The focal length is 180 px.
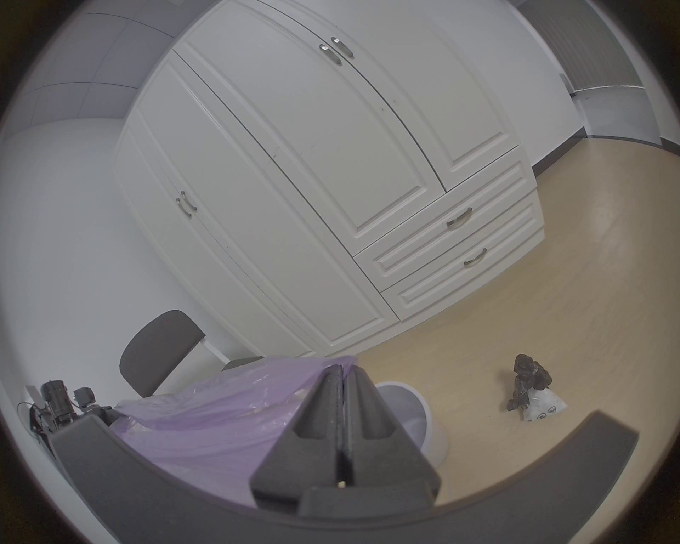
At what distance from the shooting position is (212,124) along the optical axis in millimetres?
469

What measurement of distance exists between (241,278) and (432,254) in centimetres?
78.0

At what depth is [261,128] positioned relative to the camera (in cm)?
48.3

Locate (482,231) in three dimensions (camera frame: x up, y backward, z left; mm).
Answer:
(155, -571, -528)

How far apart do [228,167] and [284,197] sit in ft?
0.806

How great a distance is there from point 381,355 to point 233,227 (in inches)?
32.77

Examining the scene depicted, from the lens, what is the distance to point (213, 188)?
0.575 meters

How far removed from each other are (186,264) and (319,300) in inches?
26.52

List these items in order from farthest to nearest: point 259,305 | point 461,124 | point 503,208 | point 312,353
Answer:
point 312,353 > point 259,305 > point 503,208 > point 461,124

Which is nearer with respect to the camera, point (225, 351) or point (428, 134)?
point (428, 134)

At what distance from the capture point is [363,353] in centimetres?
87.5

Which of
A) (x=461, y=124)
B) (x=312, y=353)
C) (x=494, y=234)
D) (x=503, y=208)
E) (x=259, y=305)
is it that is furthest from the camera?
(x=312, y=353)

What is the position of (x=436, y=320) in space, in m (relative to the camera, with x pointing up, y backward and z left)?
(-0.206, -0.733, -0.420)

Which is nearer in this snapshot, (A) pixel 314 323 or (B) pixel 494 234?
(B) pixel 494 234

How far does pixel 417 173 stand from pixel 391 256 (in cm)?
29.5

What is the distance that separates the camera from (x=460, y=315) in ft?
2.160

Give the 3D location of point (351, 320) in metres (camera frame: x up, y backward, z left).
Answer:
(-0.206, -0.787, -0.049)

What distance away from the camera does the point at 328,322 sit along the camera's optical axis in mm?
800

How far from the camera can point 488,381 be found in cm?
40.0

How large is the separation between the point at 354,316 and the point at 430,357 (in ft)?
1.146

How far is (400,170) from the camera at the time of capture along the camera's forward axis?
52.2cm

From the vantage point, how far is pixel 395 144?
488 mm

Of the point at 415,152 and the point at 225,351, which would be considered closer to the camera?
the point at 415,152
